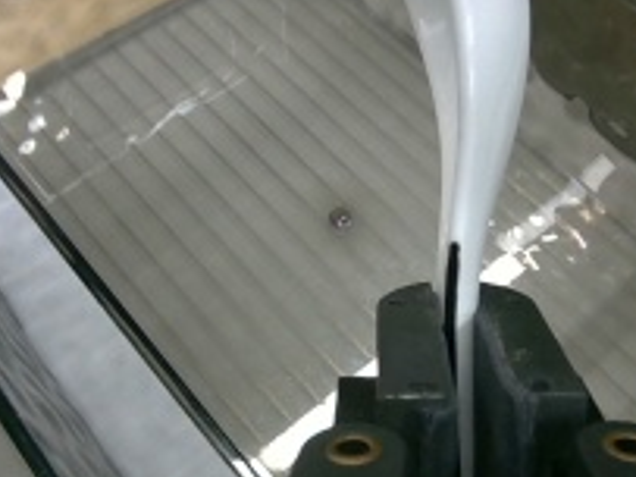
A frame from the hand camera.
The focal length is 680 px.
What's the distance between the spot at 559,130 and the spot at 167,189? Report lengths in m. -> around 0.144 m
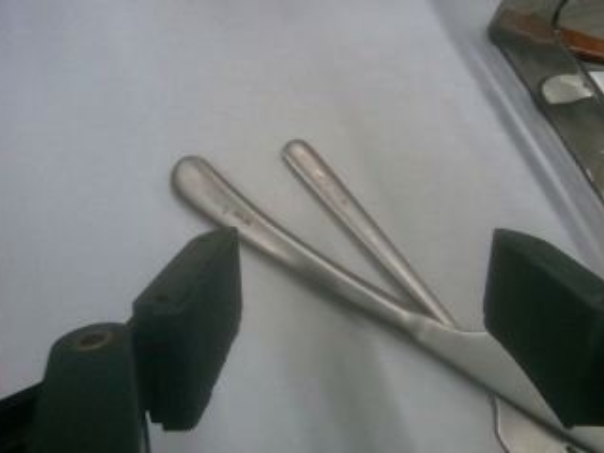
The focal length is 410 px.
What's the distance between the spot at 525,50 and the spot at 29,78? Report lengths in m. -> around 0.229 m
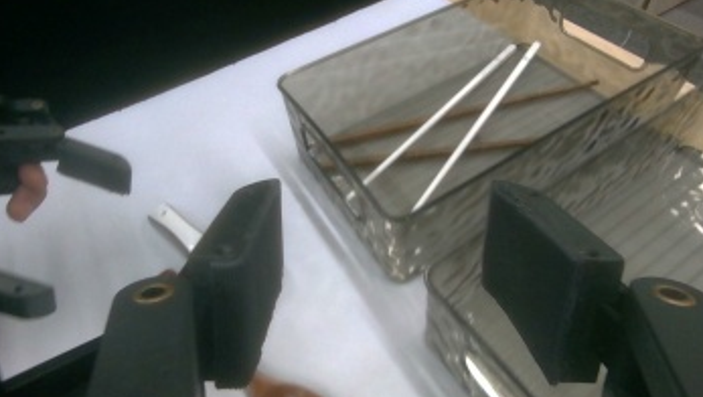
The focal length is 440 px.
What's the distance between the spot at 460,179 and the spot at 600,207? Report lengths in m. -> around 0.098 m
